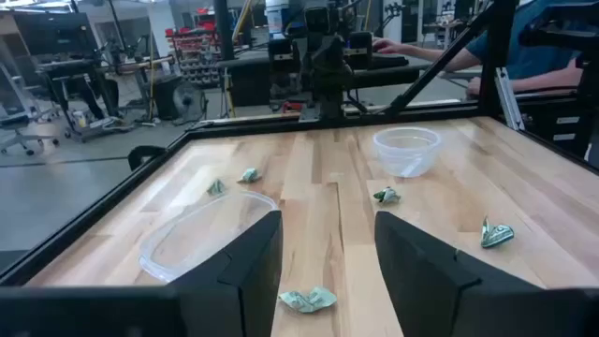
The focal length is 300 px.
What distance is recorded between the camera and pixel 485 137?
539 mm

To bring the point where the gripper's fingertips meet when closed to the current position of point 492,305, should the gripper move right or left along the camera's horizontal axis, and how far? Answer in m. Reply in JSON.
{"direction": "right", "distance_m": 0.022}

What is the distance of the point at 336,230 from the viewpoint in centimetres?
34.8

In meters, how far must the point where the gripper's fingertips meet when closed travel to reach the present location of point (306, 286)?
0.201

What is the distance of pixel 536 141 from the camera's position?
1.641ft

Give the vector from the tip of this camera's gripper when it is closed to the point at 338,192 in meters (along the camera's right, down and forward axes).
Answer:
(0.039, 0.009, 0.301)

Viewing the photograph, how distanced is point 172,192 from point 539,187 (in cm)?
50.5

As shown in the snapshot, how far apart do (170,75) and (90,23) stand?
0.957 metres

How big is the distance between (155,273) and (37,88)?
388.8 cm

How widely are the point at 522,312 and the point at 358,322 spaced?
235 millimetres

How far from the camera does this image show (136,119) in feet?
10.867

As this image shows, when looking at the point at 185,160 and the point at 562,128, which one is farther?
the point at 562,128

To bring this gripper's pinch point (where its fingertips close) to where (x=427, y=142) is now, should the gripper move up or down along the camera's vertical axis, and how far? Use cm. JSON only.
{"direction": "up", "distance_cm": 6.6}

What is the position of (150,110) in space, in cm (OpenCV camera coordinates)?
(-166.2, -66.7, 329.9)

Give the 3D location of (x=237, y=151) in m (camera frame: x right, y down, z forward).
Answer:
(-0.123, -0.039, 0.575)

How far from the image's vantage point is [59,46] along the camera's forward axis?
299.3 centimetres

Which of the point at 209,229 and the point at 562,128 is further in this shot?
the point at 562,128

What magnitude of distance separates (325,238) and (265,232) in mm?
262

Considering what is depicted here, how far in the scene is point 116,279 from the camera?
32.5cm

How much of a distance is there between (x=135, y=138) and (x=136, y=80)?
2.813 feet

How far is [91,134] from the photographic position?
3.137m

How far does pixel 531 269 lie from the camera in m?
0.274

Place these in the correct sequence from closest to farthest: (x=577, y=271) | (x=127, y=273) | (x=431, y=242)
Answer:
(x=431, y=242) < (x=577, y=271) < (x=127, y=273)

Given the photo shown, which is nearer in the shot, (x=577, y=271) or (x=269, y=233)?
(x=269, y=233)

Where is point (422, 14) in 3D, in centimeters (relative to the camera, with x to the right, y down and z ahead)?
(122.4, -160.0, 305.5)

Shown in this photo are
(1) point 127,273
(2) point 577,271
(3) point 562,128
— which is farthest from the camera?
(3) point 562,128

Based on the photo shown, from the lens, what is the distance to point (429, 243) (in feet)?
0.257
